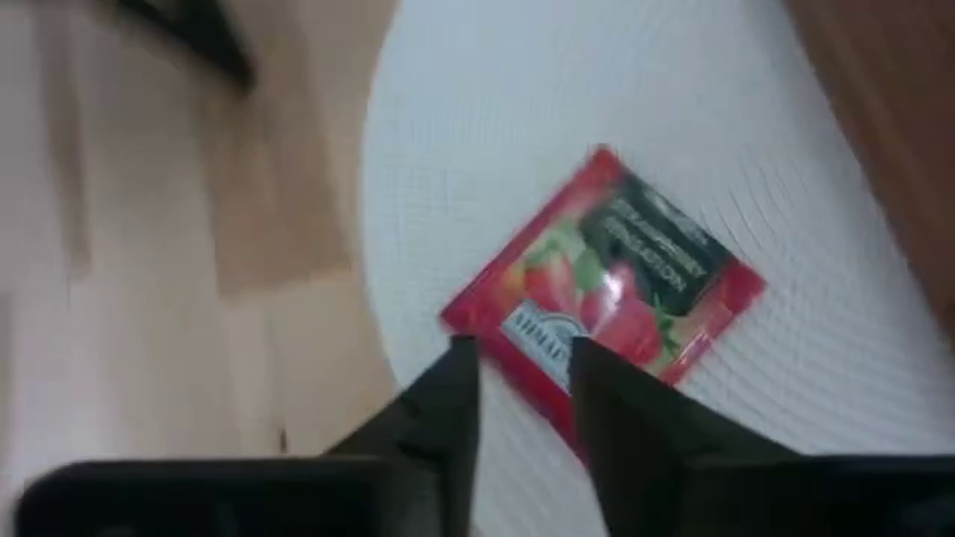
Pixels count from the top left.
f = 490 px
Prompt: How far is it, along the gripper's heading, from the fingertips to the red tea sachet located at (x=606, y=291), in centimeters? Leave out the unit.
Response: 4.1

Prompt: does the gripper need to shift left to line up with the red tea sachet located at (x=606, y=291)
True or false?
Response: false

